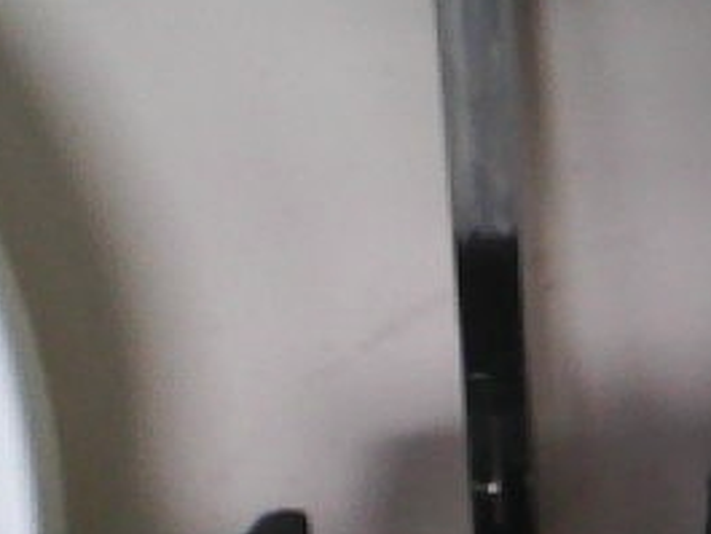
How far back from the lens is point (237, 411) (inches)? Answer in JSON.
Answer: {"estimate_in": 5.6}
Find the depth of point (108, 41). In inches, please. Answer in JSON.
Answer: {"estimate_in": 5.8}
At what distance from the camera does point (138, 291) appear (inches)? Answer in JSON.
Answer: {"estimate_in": 5.7}
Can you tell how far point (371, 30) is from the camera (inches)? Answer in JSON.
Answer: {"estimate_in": 5.5}
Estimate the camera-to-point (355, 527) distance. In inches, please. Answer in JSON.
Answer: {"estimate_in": 5.4}
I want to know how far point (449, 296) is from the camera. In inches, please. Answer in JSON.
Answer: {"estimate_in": 5.4}
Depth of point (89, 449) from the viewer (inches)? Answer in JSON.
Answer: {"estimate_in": 5.7}
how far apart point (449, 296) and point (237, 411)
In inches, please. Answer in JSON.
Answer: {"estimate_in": 1.0}
